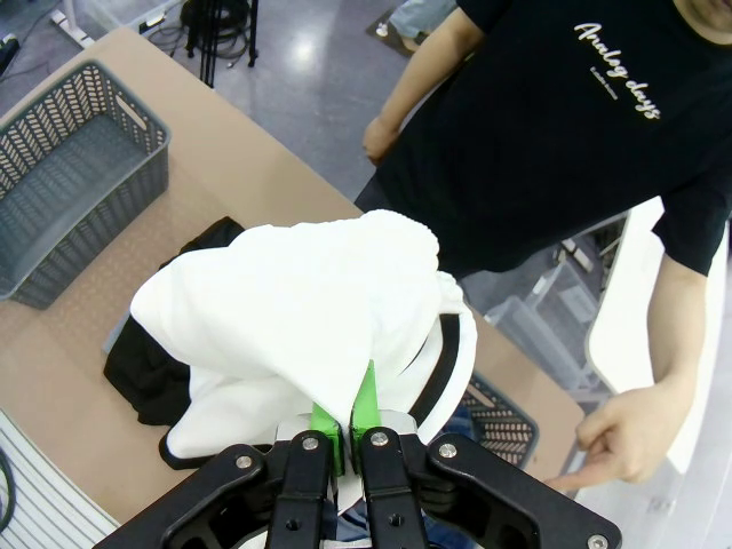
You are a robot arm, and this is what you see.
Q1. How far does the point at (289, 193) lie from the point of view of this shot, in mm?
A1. 629 mm

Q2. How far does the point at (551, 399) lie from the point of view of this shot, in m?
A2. 0.694 m

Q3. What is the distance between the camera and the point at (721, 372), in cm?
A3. 131.4 cm

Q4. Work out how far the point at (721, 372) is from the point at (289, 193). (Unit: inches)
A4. 74.4 in

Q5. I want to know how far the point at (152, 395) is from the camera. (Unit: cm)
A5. 45.0 cm

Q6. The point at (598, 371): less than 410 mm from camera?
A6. no

